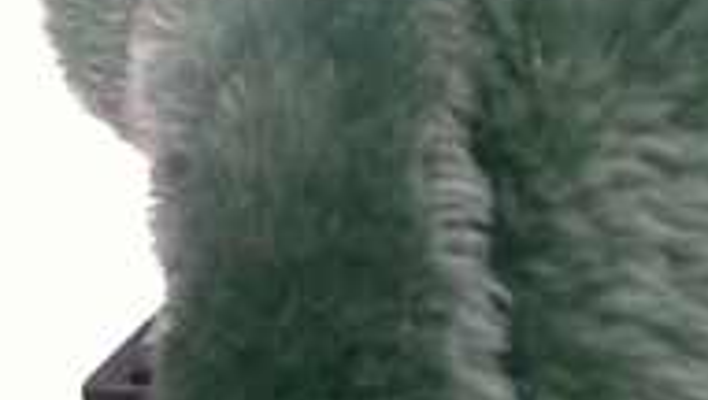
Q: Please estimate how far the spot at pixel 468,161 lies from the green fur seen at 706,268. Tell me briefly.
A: 0.018 meters
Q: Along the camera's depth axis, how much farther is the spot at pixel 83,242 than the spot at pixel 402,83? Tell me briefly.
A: 0.184 meters.
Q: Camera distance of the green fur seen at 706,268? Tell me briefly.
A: It's about 0.049 meters away.
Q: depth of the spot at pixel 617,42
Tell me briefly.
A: Its depth is about 0.054 meters.
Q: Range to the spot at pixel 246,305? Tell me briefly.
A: Close to 0.062 meters.
